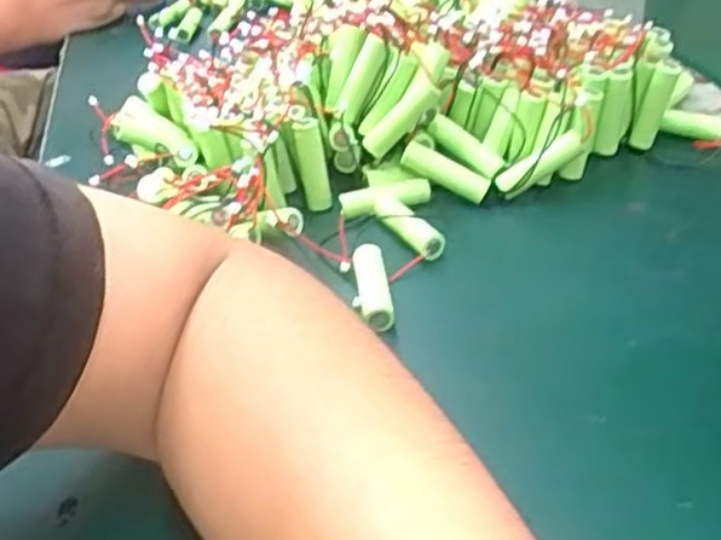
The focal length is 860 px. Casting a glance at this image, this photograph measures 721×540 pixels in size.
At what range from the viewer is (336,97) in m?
0.510

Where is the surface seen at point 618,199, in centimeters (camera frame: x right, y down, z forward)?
(14.2, -3.9, 47.1)

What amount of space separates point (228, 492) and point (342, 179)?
0.918 ft

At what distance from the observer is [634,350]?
36.7 cm

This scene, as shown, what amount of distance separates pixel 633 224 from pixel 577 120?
0.205 ft

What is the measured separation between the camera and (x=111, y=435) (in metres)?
0.282

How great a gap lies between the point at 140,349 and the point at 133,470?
0.278 ft

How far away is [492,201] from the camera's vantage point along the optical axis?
1.540ft

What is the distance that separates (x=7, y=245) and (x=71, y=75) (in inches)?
24.03

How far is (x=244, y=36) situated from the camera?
20.79 inches

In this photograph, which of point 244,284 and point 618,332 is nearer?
point 244,284

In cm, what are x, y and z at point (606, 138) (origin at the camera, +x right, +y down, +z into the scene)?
(14.2, -7.6, 49.5)

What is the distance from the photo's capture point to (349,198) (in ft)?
1.515

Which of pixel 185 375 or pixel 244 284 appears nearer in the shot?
pixel 185 375

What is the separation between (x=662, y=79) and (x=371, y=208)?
0.189 m

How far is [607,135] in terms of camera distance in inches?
19.47

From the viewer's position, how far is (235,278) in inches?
11.42

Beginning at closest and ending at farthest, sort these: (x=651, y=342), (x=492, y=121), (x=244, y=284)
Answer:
(x=244, y=284) → (x=651, y=342) → (x=492, y=121)

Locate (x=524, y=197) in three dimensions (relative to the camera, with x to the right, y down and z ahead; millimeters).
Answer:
(91, -40, 474)

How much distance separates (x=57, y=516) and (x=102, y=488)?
1.8 cm

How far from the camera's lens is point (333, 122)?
1.572 feet

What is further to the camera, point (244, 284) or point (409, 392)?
point (244, 284)

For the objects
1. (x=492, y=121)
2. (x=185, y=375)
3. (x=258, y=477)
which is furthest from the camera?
(x=492, y=121)
